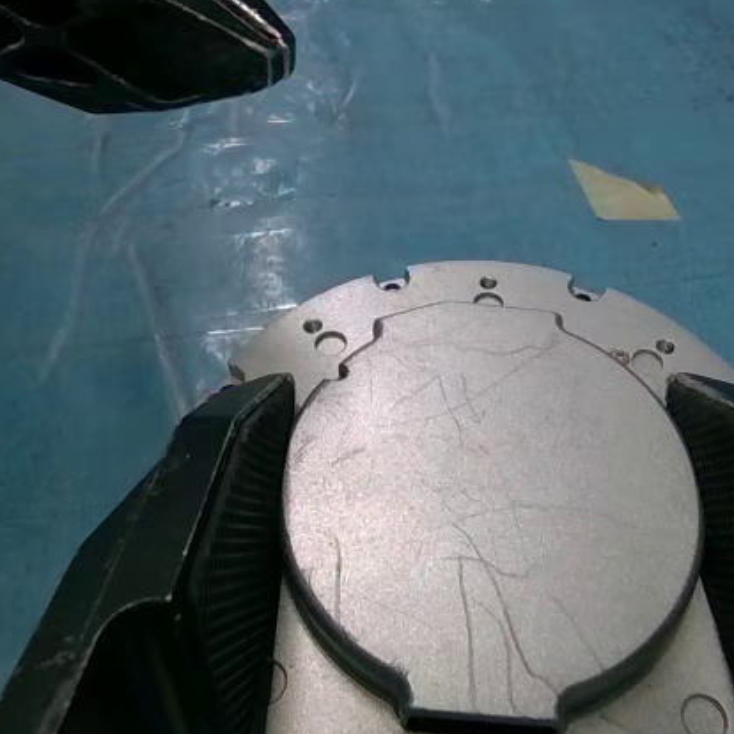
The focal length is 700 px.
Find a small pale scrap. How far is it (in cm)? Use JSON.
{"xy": [616, 197], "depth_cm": 20.1}
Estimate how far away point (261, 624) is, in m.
0.077
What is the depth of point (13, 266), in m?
0.172
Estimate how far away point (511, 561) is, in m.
0.079
